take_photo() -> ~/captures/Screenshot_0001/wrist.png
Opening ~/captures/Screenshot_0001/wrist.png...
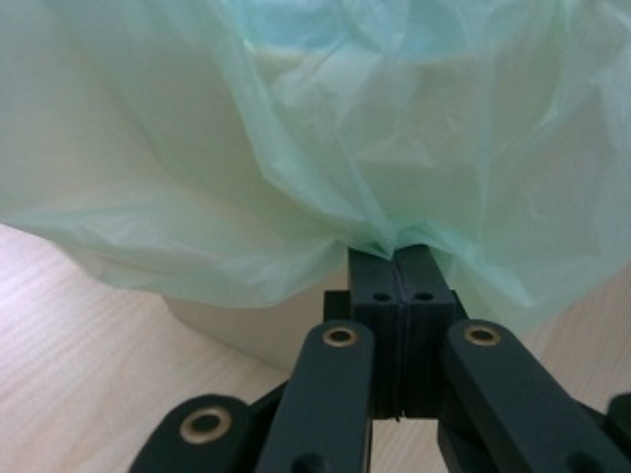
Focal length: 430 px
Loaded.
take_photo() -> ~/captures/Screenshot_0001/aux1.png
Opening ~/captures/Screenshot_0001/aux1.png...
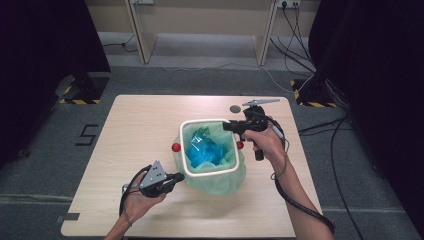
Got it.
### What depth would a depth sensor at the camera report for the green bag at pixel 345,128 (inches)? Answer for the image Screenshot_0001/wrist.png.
3.5

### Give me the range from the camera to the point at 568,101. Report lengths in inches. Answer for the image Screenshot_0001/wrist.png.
3.4

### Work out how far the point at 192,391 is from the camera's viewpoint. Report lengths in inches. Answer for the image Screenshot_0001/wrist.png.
7.7

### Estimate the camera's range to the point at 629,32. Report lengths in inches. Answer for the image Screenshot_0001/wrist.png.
3.3

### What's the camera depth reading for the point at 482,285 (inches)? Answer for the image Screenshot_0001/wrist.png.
4.3

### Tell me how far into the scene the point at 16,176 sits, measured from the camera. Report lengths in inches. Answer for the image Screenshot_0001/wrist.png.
4.2

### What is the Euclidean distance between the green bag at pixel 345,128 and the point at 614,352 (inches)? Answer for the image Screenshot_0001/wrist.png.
7.2

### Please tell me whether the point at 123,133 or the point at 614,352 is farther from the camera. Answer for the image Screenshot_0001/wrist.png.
point at 614,352

